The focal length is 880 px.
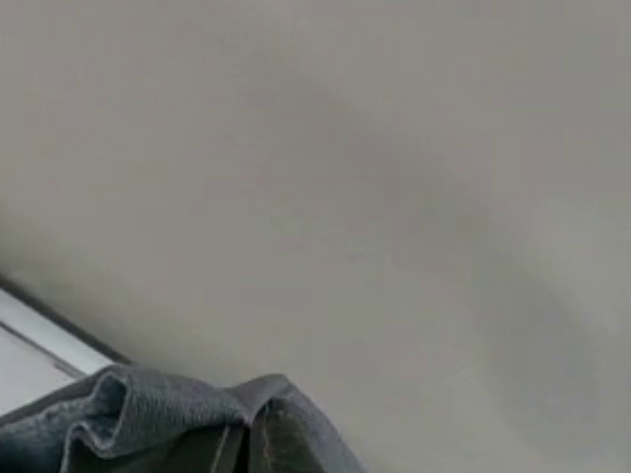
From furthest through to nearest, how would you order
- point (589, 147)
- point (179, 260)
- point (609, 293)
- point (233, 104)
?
1. point (179, 260)
2. point (609, 293)
3. point (233, 104)
4. point (589, 147)

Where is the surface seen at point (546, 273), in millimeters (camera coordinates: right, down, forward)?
(120, 20, 466)

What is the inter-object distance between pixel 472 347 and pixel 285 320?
11.6 cm

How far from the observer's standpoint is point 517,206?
0.44 m

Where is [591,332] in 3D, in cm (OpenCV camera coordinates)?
(15.3, 5.4, 49.4)

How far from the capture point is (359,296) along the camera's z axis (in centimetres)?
51.7

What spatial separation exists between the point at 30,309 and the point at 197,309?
12.2 centimetres

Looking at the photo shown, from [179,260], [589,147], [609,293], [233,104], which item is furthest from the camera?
[179,260]

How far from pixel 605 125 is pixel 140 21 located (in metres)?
0.21

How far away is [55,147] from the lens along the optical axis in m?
0.48

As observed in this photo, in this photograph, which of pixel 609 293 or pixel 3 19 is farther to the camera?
pixel 609 293

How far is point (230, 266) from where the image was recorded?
525 mm

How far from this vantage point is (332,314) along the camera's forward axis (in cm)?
53.6

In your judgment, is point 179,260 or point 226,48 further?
point 179,260

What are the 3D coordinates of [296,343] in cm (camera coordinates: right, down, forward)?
(-1.3, 7.0, 56.8)

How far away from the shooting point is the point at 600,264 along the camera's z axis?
454 millimetres

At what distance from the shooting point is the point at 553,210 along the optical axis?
0.43m

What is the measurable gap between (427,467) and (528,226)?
0.27m

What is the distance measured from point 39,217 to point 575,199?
310mm

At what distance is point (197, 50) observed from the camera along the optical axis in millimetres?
412

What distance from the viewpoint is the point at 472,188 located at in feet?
1.43

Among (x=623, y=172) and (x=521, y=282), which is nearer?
(x=623, y=172)
